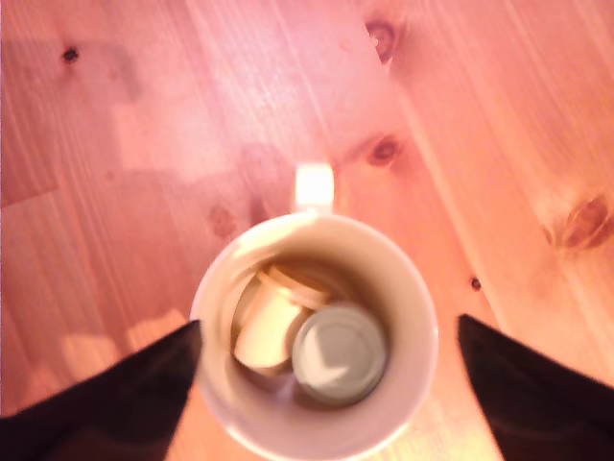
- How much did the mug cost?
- The photo can't tell me that.
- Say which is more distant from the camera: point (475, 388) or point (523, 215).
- Point (523, 215).
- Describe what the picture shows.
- A view from above of a white mug on a wooden table, with small pale capsule-like items inside it and dark, blurry gripper fingers on either side.
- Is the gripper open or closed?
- It's open.
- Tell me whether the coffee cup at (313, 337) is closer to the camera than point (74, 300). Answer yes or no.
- Yes.
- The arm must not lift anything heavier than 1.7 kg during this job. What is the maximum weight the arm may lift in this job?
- 1.7 kg
